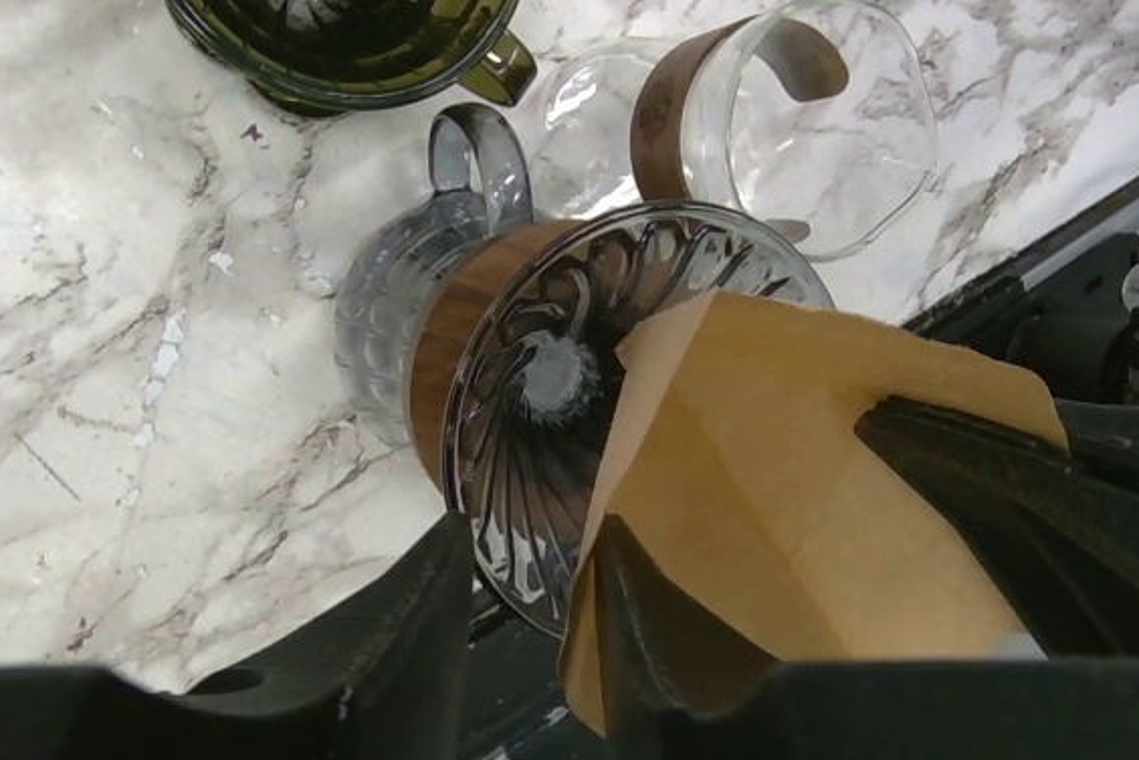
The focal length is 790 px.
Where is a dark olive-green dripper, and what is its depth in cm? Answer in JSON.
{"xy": [330, 5], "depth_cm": 27.7}
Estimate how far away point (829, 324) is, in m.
0.144
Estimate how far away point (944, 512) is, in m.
0.163
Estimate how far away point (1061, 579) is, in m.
0.140
